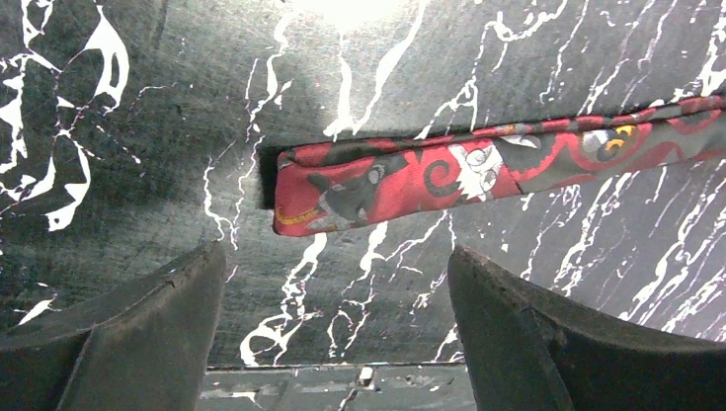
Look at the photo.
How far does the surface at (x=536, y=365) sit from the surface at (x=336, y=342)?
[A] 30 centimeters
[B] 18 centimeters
B
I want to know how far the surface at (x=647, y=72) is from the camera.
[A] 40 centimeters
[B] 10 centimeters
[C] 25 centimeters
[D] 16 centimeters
C
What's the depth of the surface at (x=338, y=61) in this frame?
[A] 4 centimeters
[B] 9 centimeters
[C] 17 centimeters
C
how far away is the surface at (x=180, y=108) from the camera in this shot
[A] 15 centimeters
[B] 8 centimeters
A
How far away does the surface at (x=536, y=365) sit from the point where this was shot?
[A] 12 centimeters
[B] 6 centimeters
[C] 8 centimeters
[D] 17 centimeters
C
